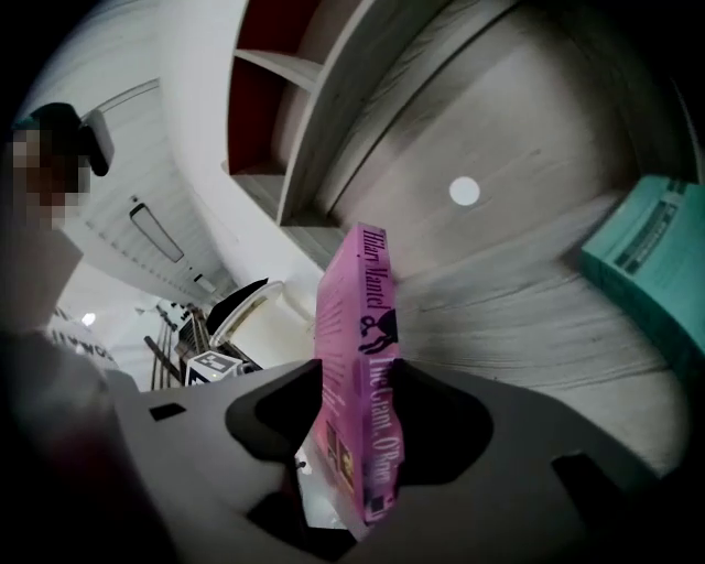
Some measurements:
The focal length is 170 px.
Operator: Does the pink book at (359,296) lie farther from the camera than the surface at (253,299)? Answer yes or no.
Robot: no
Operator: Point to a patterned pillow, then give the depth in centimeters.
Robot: I can't tell, because I don't see any patterned pillow.
